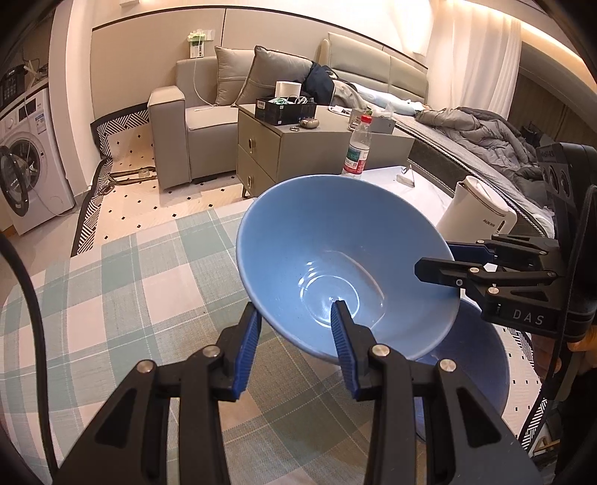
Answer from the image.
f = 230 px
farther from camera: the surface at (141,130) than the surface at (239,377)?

Yep.

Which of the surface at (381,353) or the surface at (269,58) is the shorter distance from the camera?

The surface at (381,353).

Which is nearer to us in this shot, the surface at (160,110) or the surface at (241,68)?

The surface at (160,110).

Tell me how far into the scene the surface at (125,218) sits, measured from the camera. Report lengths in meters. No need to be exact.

~0.94 m.

